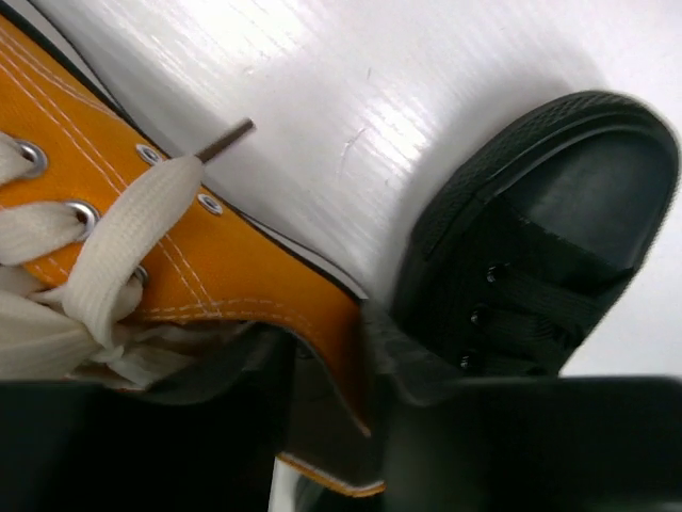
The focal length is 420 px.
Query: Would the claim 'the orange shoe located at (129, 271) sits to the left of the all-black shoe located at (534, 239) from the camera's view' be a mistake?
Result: No.
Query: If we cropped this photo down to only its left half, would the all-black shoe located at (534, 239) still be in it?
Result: No.
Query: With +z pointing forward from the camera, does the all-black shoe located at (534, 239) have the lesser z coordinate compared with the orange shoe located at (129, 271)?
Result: No.
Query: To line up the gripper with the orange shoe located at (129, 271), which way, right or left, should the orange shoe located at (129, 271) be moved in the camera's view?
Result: Right.
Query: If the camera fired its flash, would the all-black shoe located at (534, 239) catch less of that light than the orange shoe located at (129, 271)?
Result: Yes.
